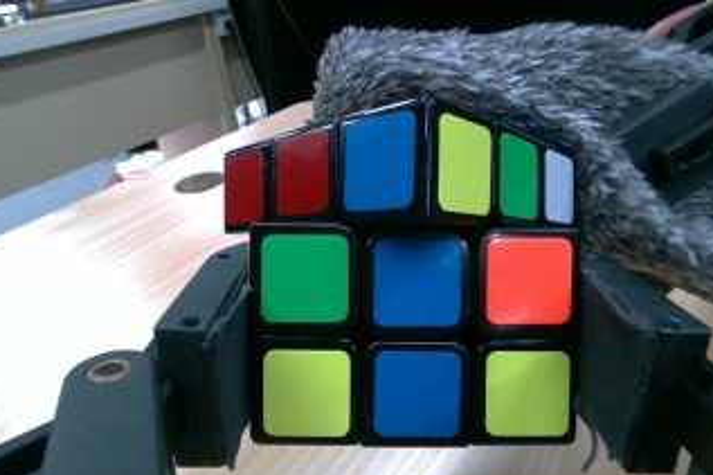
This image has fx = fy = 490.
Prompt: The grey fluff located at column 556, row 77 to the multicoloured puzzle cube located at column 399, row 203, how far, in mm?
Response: That's roughly 71 mm.

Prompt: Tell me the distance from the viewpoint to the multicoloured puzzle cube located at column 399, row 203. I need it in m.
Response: Approximately 0.081 m.

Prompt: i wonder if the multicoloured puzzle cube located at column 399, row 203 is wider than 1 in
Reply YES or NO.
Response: YES

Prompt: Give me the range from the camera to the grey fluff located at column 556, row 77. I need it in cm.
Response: Roughly 12.2 cm from the viewpoint.

